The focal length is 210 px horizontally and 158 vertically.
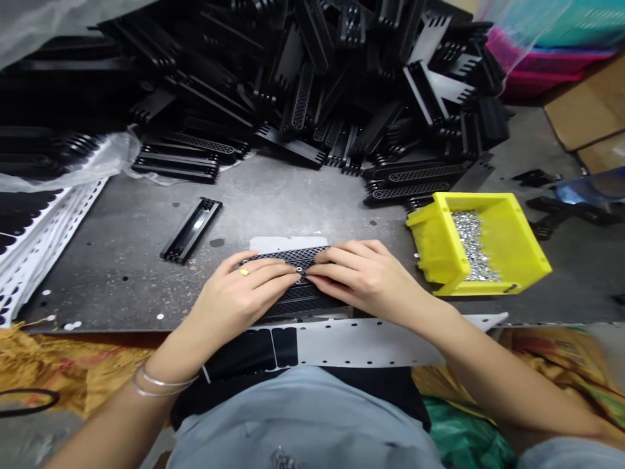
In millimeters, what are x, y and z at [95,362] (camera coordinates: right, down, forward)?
(-332, 261, 262)

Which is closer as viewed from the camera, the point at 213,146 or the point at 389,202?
the point at 213,146

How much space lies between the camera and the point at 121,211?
27.4 centimetres

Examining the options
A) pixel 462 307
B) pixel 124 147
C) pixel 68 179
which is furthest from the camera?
pixel 462 307

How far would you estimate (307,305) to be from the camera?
260 mm

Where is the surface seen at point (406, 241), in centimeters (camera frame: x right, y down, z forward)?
(14.8, 1.5, 37.1)

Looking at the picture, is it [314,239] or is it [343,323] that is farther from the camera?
[314,239]

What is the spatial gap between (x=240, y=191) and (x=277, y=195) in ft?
0.206

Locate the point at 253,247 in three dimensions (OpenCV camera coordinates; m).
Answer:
(-0.091, 0.026, 0.305)

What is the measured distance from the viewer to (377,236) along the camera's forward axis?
36.3 cm

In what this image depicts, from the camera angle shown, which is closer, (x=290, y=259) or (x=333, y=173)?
(x=290, y=259)

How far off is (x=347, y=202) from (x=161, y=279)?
0.332 meters

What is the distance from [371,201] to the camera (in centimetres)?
38.3

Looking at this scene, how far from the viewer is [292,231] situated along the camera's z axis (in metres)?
0.329

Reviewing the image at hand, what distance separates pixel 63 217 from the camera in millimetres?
237

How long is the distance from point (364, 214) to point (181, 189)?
311 millimetres

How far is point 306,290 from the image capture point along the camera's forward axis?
0.873ft

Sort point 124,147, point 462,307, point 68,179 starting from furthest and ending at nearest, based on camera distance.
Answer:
point 462,307 → point 124,147 → point 68,179

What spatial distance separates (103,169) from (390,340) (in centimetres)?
49.9

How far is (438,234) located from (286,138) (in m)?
0.302

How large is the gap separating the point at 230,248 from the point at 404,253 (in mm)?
273

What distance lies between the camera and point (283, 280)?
0.226m

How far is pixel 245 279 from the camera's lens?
0.204 m
